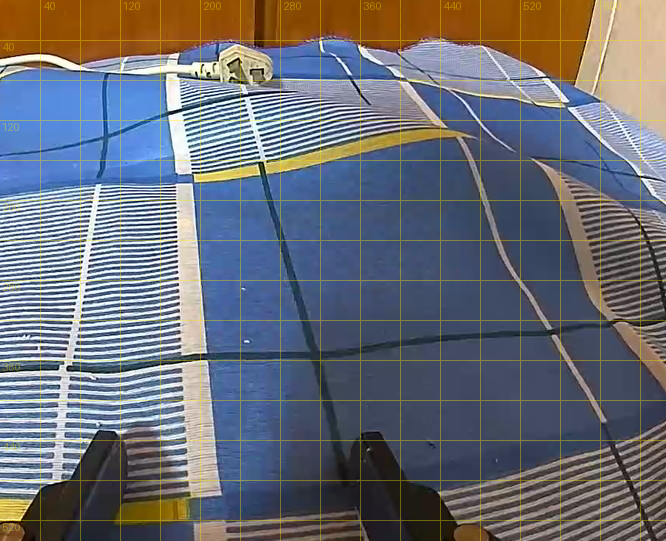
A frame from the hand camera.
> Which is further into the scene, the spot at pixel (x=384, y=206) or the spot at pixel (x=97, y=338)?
the spot at pixel (x=384, y=206)
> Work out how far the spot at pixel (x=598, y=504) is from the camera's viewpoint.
approx. 0.120 metres
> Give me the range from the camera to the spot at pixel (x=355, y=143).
approx. 0.225 metres
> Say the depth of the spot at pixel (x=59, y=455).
approx. 0.106 metres
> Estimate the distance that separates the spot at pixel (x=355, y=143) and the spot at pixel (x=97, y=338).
approx. 0.147 metres
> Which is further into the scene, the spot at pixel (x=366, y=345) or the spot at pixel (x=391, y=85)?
the spot at pixel (x=391, y=85)
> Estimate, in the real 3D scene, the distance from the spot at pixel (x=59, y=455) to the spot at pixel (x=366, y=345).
approx. 0.099 metres
